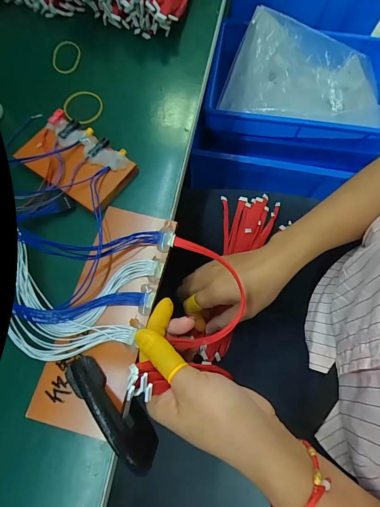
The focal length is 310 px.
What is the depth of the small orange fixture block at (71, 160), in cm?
33.2
